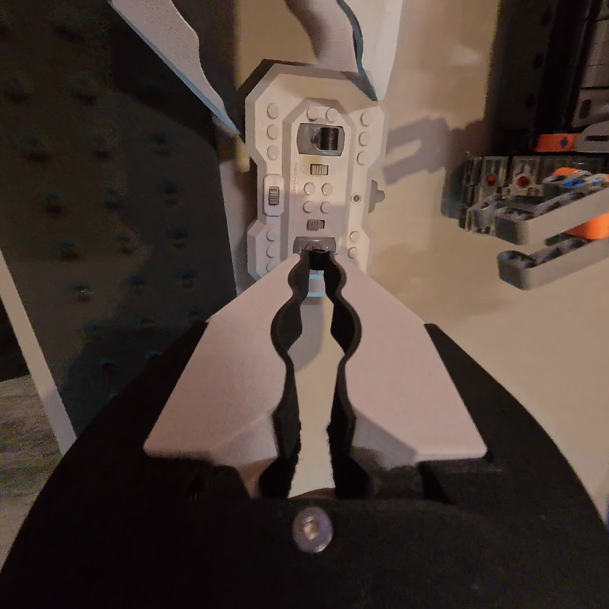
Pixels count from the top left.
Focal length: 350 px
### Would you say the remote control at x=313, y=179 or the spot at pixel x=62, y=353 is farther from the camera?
the spot at pixel x=62, y=353

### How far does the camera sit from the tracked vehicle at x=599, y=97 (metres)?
0.144 metres

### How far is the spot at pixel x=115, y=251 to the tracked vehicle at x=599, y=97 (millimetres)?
229 millimetres

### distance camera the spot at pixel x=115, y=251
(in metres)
0.168 metres

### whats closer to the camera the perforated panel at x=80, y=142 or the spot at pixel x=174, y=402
the spot at pixel x=174, y=402

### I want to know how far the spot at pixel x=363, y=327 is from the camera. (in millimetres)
93 millimetres

